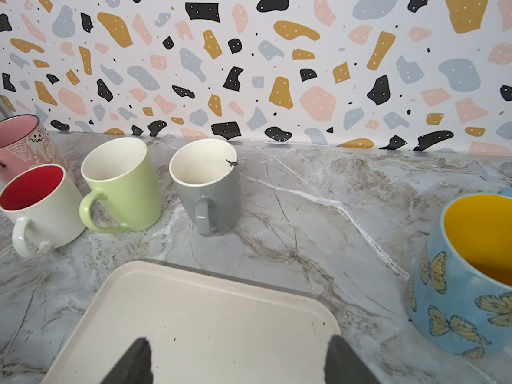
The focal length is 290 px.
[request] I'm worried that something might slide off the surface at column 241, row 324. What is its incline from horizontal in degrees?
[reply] 0
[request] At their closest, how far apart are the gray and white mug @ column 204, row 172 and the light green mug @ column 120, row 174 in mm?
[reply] 30
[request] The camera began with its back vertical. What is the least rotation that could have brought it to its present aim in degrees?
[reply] 44
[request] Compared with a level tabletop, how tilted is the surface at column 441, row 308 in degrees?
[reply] 90
